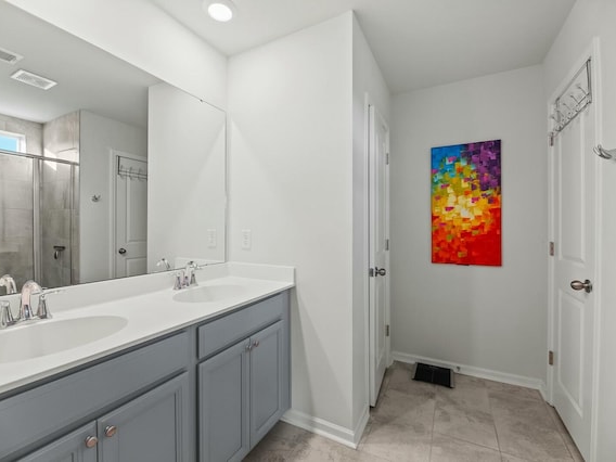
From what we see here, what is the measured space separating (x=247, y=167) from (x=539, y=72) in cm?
233

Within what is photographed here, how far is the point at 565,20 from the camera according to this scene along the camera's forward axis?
1797 mm

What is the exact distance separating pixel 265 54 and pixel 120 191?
126cm

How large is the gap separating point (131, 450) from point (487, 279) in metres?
2.58

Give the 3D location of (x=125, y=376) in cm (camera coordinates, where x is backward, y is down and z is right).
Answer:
(-94, 47, -59)

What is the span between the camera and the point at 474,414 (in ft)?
6.47

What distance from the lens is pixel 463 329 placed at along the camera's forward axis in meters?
2.54

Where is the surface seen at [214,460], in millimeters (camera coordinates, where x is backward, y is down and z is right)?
(-1262, 991, -407)

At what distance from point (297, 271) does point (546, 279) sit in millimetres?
1936

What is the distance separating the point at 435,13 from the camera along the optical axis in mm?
1726

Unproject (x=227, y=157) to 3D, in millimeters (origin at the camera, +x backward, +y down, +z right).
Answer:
(-2086, -523, -580)

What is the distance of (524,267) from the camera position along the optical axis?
2.35 metres

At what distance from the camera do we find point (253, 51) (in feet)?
6.58

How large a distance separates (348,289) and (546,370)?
5.95 ft

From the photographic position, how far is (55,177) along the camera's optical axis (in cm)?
127

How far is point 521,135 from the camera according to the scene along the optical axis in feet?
7.69

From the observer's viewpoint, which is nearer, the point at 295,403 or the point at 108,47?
the point at 108,47

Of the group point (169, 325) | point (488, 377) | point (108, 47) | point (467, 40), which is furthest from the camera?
point (488, 377)

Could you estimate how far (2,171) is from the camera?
114 cm

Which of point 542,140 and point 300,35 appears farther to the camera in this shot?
point 542,140

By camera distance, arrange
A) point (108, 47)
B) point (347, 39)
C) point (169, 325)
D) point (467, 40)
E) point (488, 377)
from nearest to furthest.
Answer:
point (169, 325) → point (108, 47) → point (347, 39) → point (467, 40) → point (488, 377)

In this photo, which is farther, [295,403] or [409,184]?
[409,184]

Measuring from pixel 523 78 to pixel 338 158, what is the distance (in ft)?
5.90
